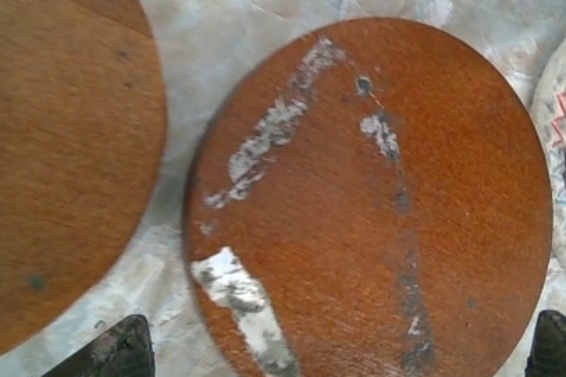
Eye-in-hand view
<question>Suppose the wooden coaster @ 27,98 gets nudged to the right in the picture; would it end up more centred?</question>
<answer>Yes</answer>
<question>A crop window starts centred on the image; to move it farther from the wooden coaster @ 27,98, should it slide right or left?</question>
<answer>Right</answer>
